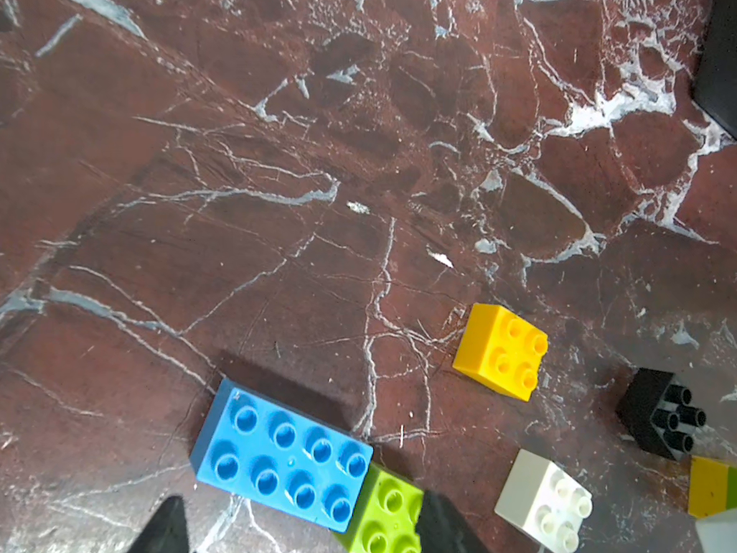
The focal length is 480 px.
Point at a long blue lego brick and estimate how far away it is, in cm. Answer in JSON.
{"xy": [281, 464], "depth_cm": 17.9}
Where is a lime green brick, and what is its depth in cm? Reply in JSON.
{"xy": [385, 521], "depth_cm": 19.3}
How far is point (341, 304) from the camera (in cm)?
21.3
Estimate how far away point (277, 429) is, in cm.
17.4
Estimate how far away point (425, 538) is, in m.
0.09
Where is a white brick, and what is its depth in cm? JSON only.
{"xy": [543, 503], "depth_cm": 22.2}
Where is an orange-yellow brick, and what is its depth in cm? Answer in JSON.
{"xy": [500, 352], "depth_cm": 21.7}
